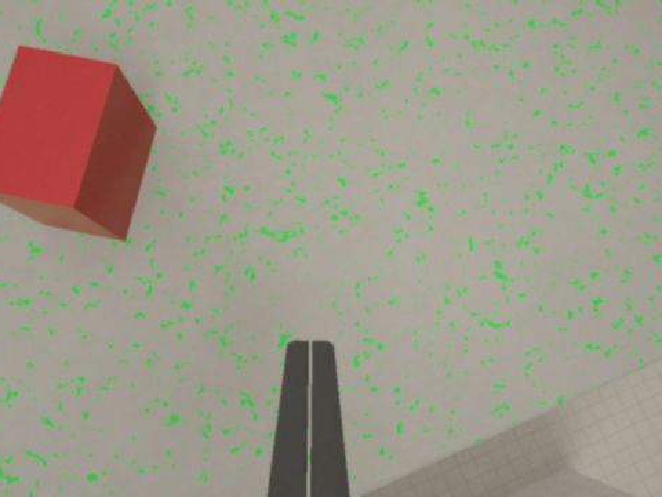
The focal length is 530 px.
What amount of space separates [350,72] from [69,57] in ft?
0.375

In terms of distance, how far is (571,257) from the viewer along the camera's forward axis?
223 millimetres

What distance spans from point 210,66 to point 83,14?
0.063m

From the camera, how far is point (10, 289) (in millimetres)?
208

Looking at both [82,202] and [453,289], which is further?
[453,289]

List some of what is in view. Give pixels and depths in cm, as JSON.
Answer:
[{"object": "block", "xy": [66, 144], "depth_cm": 16.9}]

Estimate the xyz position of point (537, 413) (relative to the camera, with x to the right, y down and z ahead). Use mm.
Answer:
(81, 65, 210)

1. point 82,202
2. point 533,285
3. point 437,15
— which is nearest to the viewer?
point 82,202

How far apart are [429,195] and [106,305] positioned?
140mm

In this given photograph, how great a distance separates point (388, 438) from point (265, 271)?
3.19 inches

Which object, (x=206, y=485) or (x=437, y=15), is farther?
(x=437, y=15)

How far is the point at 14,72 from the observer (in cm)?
17.3

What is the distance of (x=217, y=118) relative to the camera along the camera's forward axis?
0.744 feet

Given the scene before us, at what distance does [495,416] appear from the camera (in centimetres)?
20.9

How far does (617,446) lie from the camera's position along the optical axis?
3.588 feet

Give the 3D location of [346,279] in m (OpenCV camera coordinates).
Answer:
(0.006, 0.013, 0.216)

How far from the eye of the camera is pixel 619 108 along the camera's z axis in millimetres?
238

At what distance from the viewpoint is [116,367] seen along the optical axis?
0.670ft
